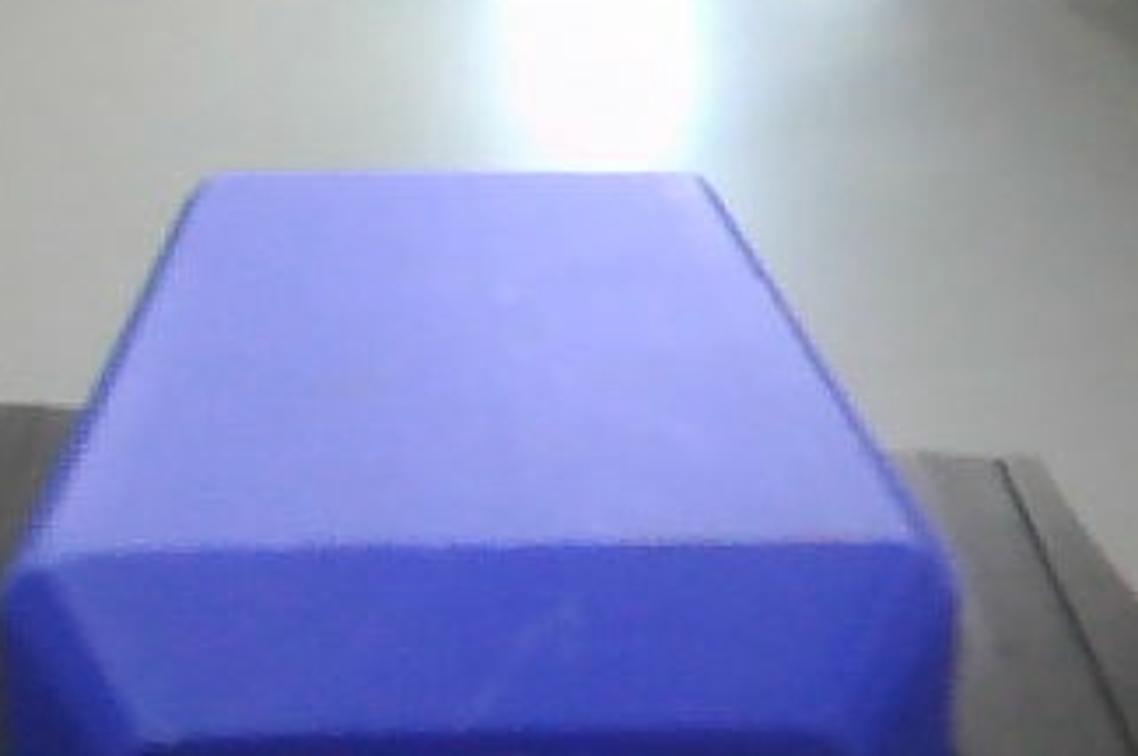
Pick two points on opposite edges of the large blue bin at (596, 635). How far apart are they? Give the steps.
Actual span ≈ 4.2 cm
Edge pixels: (1, 635), (950, 635)
Apparent span = 950 − 1 = 949 px
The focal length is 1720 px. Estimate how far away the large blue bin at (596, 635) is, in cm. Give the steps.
Depth = focal length × actual span / apparent span = 1720 × 4.2 / 949 = 7.6 cm
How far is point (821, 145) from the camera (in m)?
2.061
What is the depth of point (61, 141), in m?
2.126
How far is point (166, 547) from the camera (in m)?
0.077
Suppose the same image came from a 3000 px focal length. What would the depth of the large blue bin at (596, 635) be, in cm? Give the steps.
Depth = focal length × actual span / apparent span = 3000 × 4.2 / 949 = 13.3 cm
